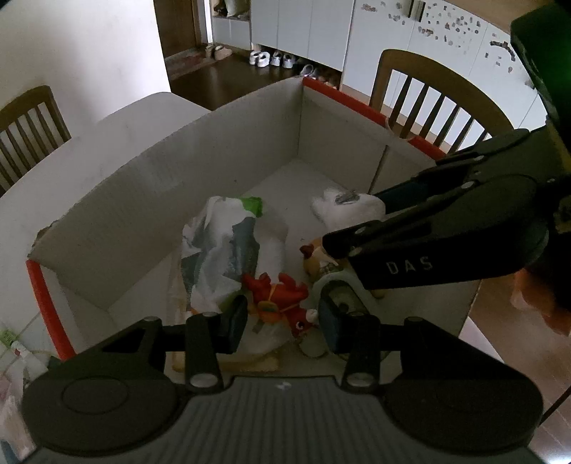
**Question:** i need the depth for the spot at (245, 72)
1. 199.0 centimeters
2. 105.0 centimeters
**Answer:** 1

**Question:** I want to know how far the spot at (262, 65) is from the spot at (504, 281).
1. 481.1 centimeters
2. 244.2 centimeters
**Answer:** 2

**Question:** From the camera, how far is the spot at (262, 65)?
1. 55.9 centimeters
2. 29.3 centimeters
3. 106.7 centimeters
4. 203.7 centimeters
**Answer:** 4

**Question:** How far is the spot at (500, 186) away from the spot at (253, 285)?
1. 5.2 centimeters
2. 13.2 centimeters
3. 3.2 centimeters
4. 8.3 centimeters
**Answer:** 2

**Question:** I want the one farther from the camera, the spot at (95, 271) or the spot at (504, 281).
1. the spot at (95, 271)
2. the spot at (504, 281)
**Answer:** 2

